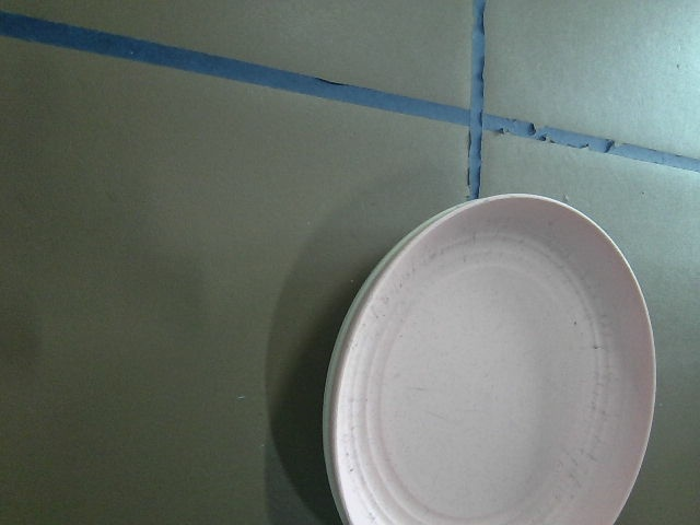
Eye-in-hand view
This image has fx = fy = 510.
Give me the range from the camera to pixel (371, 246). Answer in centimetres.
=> About 27.7 cm.
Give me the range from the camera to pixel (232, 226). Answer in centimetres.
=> About 24.4 cm.
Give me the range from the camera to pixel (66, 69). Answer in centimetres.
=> About 21.3 cm.
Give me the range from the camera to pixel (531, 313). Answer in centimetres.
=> About 30.9 cm.
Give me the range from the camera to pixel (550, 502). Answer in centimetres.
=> About 31.2 cm.
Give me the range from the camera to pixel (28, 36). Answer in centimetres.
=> About 20.7 cm.
